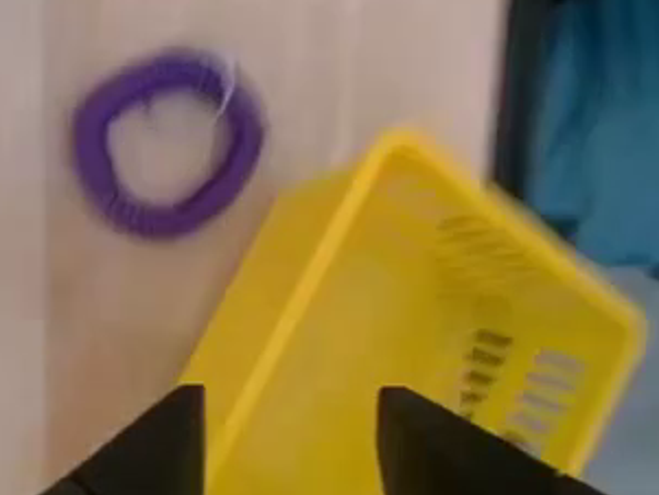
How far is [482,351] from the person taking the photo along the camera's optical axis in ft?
0.79

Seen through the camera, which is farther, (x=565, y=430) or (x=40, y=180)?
(x=565, y=430)

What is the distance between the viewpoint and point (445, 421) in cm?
9.1

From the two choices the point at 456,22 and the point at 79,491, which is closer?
the point at 79,491

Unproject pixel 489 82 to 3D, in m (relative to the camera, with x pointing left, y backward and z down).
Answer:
(-0.052, -0.250, -0.055)

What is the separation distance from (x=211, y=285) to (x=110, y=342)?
0.110 feet

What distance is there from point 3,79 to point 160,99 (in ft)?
0.13

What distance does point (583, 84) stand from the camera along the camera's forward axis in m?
0.27

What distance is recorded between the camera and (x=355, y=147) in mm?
226

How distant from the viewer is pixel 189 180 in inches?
7.76

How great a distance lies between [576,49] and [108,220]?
0.590 feet

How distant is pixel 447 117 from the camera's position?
24.3 centimetres

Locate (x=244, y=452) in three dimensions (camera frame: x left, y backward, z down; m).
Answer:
(0.027, -0.215, 0.063)

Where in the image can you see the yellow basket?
[318, 415]

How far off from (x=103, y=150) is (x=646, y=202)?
217 millimetres

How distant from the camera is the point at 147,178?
0.624ft

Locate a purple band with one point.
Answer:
(167, 141)

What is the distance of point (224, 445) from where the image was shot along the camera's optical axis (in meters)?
0.15
